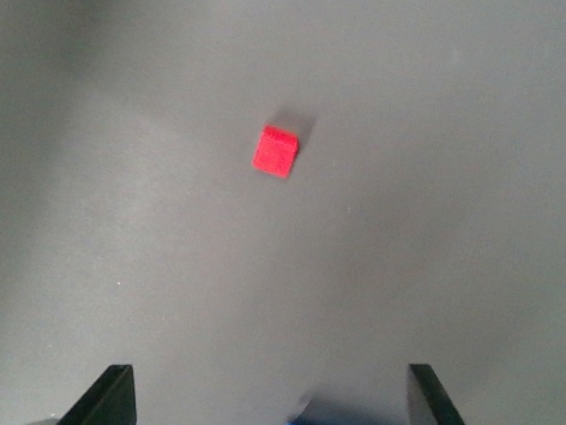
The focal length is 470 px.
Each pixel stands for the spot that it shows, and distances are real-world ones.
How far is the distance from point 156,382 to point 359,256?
32.6 cm

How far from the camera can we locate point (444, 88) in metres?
0.459

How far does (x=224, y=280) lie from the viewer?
555 mm

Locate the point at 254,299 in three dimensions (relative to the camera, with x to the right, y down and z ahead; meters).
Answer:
(-0.034, 0.106, 0.565)

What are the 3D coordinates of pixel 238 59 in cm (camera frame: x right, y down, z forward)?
(-4.4, -15.0, 45.9)

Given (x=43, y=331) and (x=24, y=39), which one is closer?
(x=24, y=39)

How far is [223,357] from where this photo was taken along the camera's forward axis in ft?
1.977

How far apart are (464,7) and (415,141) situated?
0.433 ft

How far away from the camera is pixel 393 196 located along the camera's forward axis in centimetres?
50.8

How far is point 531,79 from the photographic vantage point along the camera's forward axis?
45.3 cm

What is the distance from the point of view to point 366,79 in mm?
459

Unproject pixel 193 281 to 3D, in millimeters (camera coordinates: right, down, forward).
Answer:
(-107, 83, 557)

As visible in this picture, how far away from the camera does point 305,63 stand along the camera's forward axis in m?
0.456

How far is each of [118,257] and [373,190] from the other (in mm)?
306

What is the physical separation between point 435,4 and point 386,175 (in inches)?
6.79

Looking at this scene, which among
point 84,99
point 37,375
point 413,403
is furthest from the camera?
point 37,375

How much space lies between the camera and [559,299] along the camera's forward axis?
54.8 centimetres

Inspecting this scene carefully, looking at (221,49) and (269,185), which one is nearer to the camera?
(221,49)

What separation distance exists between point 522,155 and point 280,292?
309 mm

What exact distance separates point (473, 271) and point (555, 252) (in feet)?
0.313

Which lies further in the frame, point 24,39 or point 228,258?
point 228,258

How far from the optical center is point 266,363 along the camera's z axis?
23.79 inches

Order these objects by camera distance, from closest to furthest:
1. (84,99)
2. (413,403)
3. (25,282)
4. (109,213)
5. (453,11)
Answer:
(413,403) → (453,11) → (84,99) → (109,213) → (25,282)
